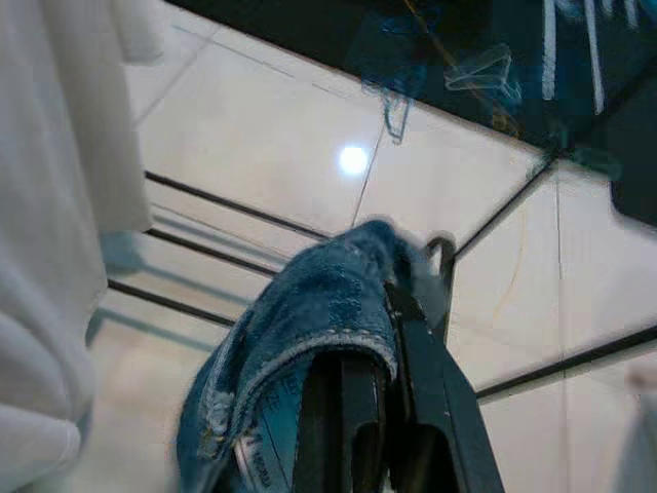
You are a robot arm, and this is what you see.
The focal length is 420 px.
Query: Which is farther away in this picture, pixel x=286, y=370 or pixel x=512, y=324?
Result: pixel x=512, y=324
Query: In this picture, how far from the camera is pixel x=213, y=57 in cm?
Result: 102.6
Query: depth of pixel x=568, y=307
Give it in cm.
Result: 93.8
